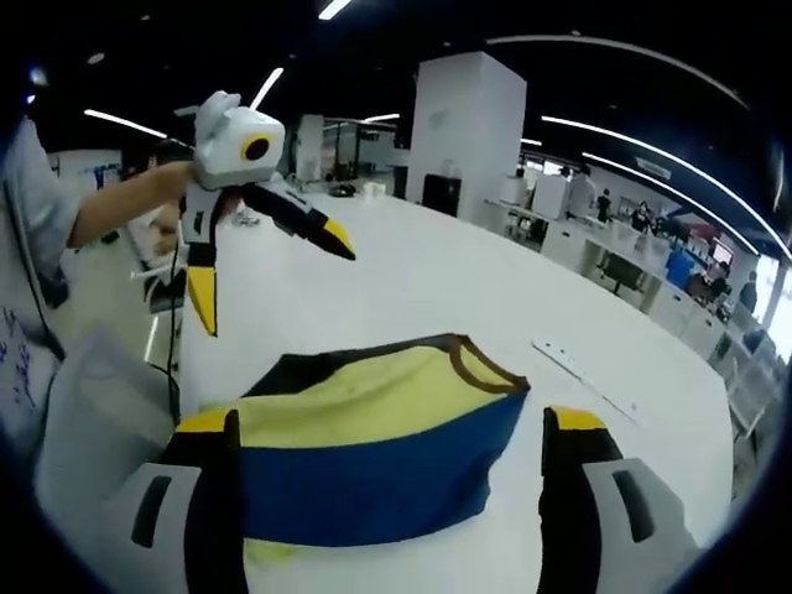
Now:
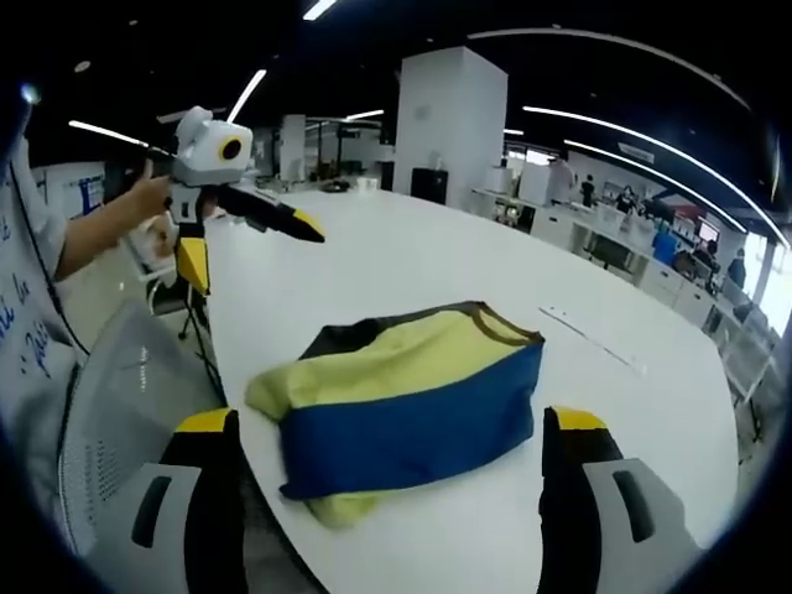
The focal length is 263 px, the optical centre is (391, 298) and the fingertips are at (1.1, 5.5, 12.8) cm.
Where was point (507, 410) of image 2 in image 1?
[466, 475]
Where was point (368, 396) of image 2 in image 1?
[315, 442]
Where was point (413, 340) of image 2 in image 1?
[374, 382]
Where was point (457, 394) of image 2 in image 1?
[420, 446]
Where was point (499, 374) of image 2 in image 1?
[469, 428]
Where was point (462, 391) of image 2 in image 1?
[426, 444]
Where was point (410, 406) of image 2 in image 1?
[362, 457]
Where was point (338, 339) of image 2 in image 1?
[294, 371]
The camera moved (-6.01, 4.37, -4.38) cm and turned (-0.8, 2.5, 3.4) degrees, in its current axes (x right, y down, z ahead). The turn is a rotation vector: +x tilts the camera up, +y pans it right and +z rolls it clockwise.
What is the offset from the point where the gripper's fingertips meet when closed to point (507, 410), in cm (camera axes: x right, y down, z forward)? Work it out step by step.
Match in image 1: (466, 475)
Lens distortion: too large to triangulate
Depth by eye ≈ 25.8 cm
Right of the camera ≈ 13.3 cm
Down from the camera ≈ 12.7 cm
Offset = (right, down, depth) − fingertips = (13.3, 12.7, 25.8) − (1.1, 5.5, 12.8) = (12.2, 7.2, 13.0) cm
Is that point where the fingertips would close? no
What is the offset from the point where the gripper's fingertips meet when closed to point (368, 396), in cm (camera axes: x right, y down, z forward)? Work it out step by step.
Match in image 1: (315, 442)
Lens distortion: too large to triangulate
Depth by eye ≈ 28.4 cm
Right of the camera ≈ -2.6 cm
Down from the camera ≈ 11.2 cm
Offset = (right, down, depth) − fingertips = (-2.6, 11.2, 28.4) − (1.1, 5.5, 12.8) = (-3.7, 5.7, 15.6) cm
Is that point where the fingertips would close? no
